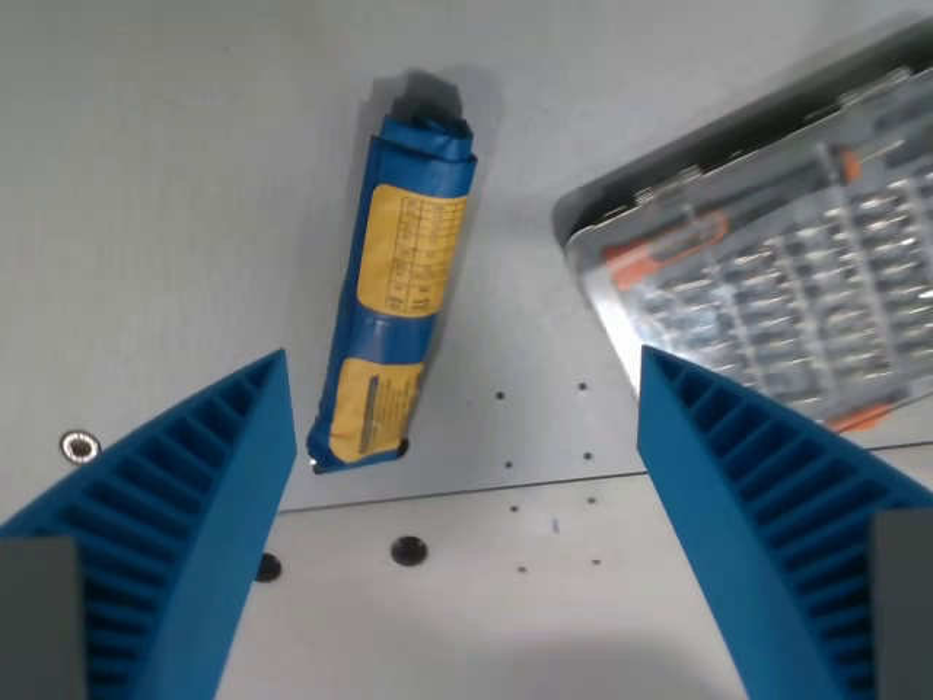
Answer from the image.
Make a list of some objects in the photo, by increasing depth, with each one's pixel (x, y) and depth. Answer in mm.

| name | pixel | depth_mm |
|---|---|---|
| blue rolled pouch | [419, 172] | 310 |
| clear plastic toolbox | [795, 266] | 341 |
| metal ring | [77, 446] | 395 |

